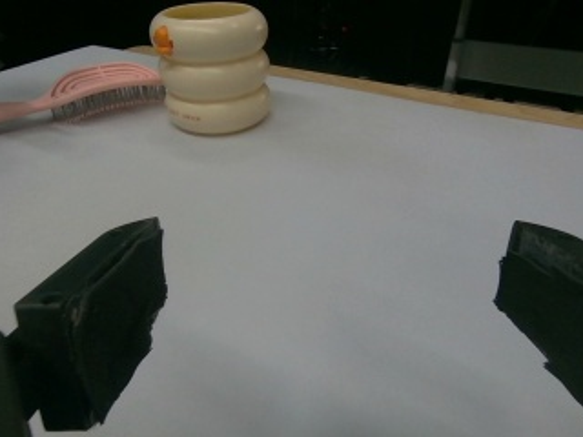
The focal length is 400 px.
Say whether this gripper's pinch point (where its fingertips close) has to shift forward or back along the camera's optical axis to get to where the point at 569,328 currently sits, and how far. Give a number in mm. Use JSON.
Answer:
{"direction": "back", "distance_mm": 41}

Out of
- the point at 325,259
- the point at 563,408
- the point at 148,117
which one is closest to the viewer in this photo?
the point at 563,408

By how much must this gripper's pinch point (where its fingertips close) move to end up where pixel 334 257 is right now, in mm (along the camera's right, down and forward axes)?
(17, 15, 126)

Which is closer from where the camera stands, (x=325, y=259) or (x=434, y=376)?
(x=434, y=376)

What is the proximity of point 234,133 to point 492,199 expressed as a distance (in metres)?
0.226

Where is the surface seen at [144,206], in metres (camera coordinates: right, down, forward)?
(-0.105, -0.008, 0.281)

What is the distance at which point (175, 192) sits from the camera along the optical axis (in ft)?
0.971

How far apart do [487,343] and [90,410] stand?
0.592 feet

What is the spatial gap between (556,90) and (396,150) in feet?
5.052

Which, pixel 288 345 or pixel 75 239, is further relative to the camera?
pixel 75 239

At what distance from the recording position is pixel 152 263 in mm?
84

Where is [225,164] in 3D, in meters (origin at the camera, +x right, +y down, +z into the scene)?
(-0.055, -0.044, 0.327)

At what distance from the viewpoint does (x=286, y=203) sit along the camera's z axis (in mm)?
283

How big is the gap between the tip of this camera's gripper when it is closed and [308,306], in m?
0.103

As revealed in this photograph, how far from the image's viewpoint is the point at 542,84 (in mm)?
1511

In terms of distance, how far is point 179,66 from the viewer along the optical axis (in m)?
0.332

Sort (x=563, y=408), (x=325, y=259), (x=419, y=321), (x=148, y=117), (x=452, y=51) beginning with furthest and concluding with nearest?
(x=452, y=51) → (x=148, y=117) → (x=325, y=259) → (x=419, y=321) → (x=563, y=408)

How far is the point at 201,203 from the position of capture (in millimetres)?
284

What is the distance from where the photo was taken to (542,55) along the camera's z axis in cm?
146.2

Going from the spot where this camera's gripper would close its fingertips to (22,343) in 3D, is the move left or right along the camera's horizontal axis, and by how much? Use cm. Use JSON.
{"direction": "left", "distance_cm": 5.0}

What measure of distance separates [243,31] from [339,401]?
284 mm

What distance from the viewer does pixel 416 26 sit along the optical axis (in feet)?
5.336

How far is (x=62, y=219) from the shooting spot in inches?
10.67

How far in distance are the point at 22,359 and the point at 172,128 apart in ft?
1.141

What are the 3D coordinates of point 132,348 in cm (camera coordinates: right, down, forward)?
(-3.1, 2.6, 7.7)

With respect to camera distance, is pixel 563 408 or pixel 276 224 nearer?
pixel 563 408

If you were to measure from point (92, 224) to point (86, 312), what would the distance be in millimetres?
229
